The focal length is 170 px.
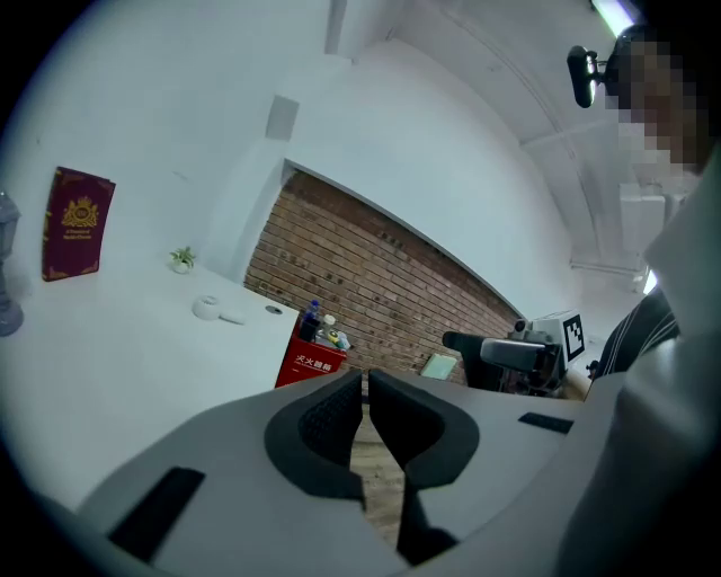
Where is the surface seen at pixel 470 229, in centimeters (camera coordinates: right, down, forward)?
(81.1, -43.2, 110.3)

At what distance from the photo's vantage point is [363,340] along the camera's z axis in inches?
48.43

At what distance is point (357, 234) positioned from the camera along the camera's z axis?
3.538 ft

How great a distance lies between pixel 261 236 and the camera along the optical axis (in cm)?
94.0

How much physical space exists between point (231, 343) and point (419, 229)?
108.2 cm

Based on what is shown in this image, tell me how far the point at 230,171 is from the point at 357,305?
106.3cm

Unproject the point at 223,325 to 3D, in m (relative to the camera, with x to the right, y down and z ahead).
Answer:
(-0.346, 0.095, 0.355)

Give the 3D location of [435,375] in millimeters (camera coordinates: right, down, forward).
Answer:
(701, 838, 1428)

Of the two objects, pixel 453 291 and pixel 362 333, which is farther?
pixel 453 291

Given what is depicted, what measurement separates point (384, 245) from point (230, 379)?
3.534 feet

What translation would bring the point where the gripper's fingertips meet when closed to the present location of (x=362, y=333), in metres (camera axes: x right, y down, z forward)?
(-0.001, 0.280, 1.104)

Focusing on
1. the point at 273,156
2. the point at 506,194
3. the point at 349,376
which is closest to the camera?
the point at 349,376

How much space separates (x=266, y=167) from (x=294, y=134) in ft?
0.83

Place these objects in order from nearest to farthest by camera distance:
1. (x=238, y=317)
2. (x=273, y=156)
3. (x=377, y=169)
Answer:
(x=238, y=317) < (x=273, y=156) < (x=377, y=169)

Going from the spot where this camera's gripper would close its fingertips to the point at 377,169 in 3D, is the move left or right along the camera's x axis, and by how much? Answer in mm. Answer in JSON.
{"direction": "right", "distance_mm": 90}

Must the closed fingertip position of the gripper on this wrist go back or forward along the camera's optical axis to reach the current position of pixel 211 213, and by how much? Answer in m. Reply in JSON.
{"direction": "forward", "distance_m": 0.498}

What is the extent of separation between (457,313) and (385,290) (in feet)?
2.46

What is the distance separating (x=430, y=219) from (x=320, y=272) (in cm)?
79.5

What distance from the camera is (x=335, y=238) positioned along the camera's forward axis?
3.446 ft

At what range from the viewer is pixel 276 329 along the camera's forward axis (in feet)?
1.57

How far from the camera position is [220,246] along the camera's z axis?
0.72 metres

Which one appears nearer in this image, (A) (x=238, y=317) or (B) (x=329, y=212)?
(A) (x=238, y=317)

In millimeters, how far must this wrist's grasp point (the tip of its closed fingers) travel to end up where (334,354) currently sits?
956

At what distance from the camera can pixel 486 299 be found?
1.45 meters

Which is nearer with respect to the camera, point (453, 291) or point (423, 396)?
point (423, 396)

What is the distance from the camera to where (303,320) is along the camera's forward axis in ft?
3.03

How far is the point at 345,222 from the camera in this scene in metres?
1.04
